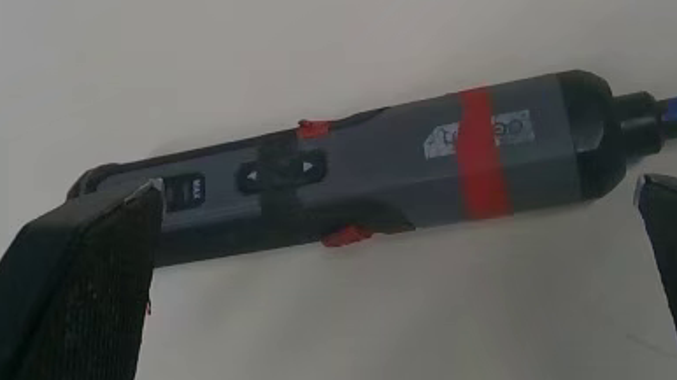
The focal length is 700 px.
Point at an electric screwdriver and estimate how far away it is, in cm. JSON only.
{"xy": [542, 142], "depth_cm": 15.9}
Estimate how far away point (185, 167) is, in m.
0.187
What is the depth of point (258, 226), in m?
0.176
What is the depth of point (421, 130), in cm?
16.8
